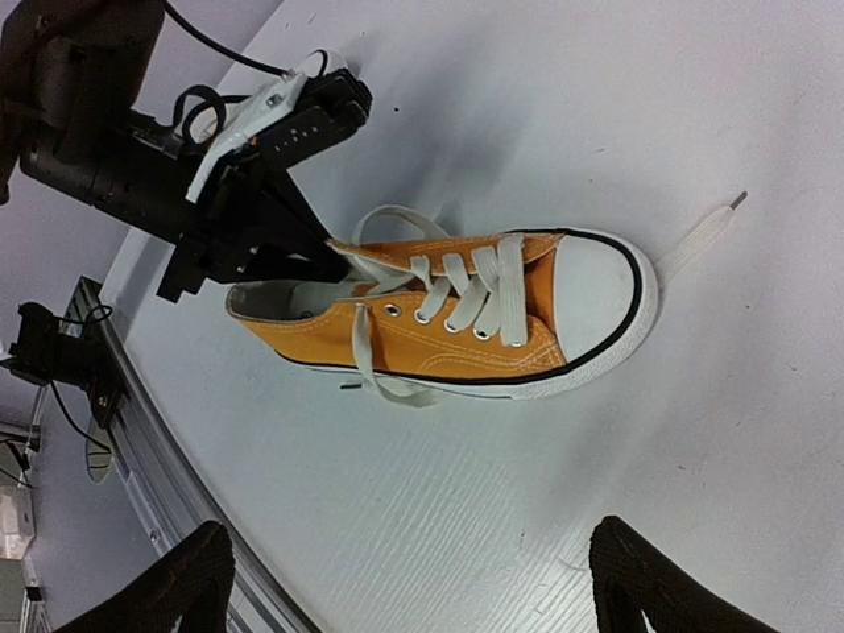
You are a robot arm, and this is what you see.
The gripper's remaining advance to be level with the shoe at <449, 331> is 0.138 metres.
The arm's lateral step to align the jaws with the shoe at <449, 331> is 0.016 metres right.
